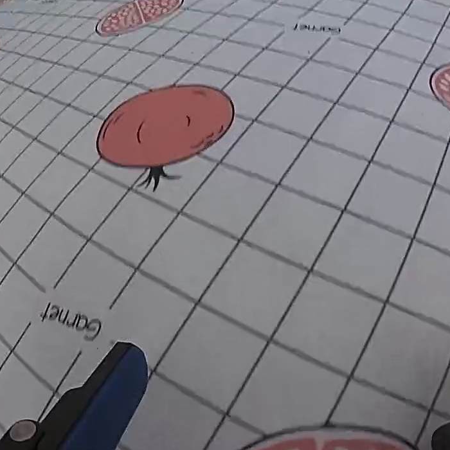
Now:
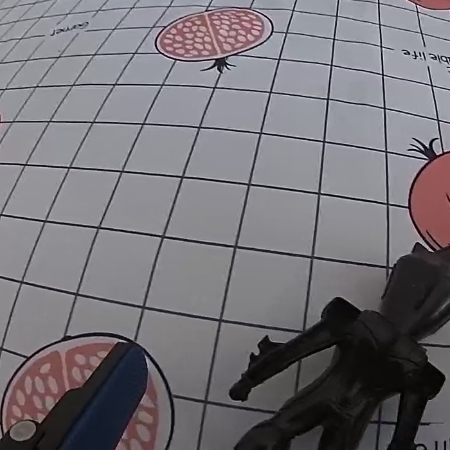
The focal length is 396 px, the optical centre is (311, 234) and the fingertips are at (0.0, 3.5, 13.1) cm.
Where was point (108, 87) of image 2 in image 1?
[384, 122]
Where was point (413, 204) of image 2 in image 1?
out of view
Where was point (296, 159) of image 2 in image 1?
out of view
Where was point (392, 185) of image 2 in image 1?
out of view
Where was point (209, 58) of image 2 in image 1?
out of view
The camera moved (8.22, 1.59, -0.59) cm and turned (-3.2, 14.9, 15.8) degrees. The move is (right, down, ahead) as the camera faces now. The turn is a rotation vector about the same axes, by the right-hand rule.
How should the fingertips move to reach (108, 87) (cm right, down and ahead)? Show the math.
Same point in image 1: (384, 122)
Lens distortion: too large to triangulate
Depth: about 18.6 cm
Right of the camera: about -11.1 cm
Down from the camera: about -8.0 cm
From the fingertips = (right, down, depth) - fingertips = (-11.1, -8.0, 18.6) - (0.0, 3.5, 13.1) = (-11.1, -11.5, 5.5) cm
Between the fingers? no
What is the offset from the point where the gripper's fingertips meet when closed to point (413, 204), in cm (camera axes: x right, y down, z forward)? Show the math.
Same point in image 1: out of view, so can't triangulate
Depth: about 16.6 cm
Right of the camera = (x - centre x) * depth / focal length = (413 - 311) * 16.6 / 396 = 4.3 cm
Down from the camera = (y - centre y) * depth / focal length = (204 - 234) * 16.6 / 396 = -1.3 cm
From the fingertips = (right, down, depth) - fingertips = (4.3, -1.3, 16.6) - (0.0, 3.5, 13.1) = (4.3, -4.8, 3.5) cm
Between the fingers? no
